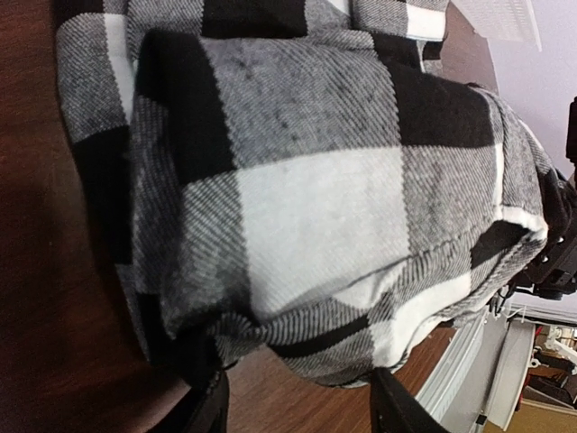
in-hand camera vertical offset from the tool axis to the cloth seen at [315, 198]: 0.068 m up
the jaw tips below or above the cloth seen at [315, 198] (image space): below
